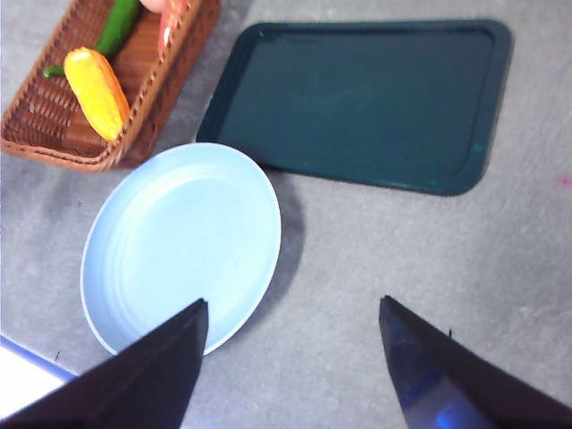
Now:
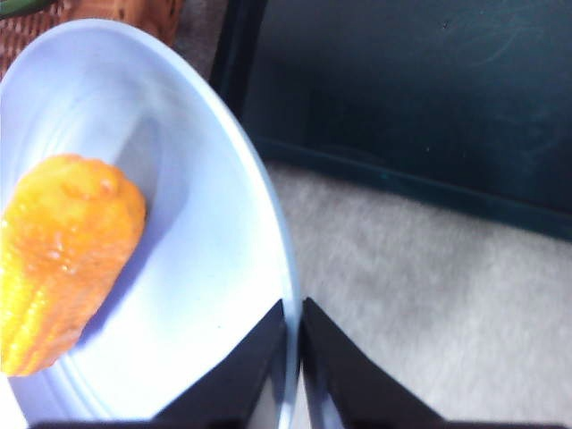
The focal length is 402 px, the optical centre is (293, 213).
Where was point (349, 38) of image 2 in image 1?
[289, 98]
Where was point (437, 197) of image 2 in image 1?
[334, 174]
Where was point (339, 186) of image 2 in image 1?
[279, 173]
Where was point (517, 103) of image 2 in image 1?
[372, 127]
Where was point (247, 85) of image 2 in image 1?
[225, 121]
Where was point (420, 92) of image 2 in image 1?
[326, 123]
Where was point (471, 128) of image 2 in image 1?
[351, 139]
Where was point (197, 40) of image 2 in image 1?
[194, 98]
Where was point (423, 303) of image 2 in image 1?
[325, 232]
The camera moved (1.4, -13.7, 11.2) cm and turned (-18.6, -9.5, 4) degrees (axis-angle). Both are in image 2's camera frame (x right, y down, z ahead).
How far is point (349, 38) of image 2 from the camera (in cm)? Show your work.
Same point in image 1: (289, 98)
Lens distortion: small
With the camera's turn undone = (289, 98) rotated by (18.6, 9.5, -4) degrees = (347, -68)
Disparity in y = -68 − 38 = -106 px
Pixels from centre = -68 − 213 = -281 px
Depth = (focal length × move down − pixels from centre × move ahead) / disparity = (402 × (-13.7) − (-281) × 11.2) / (-106) = (-5507.4 − (-3147.2)) / (-106) = -2360.2 / (-106) = 22.3 cm
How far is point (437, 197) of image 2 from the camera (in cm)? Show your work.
Same point in image 1: (334, 174)
Lens distortion: small
With the camera's turn undone = (334, 174) rotated by (18.6, 9.5, -4) degrees = (403, 23)
Disparity in y = 23 − 197 = -174 px
Pixels from centre = 23 − 213 = -190 px
Depth = (focal length × move down − pixels from centre × move ahead) / disparity = (402 × (-13.7) − (-190) × 11.2) / (-174) = (-5507.4 − (-2128)) / (-174) = -3379.4 / (-174) = 19.4 cm
